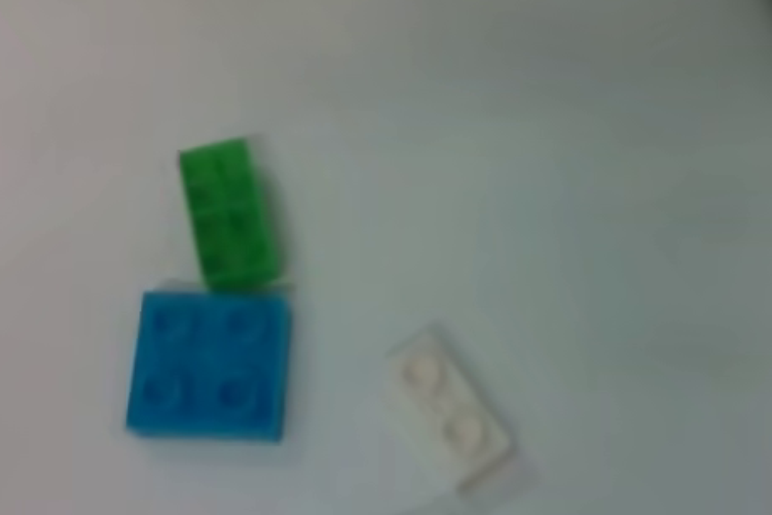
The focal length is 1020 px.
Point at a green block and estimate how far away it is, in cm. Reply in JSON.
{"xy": [224, 196], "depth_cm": 23.0}
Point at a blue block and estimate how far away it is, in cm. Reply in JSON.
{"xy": [209, 369], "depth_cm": 21.9}
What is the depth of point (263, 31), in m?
0.254
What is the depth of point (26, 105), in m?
0.247
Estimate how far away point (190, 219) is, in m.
0.228
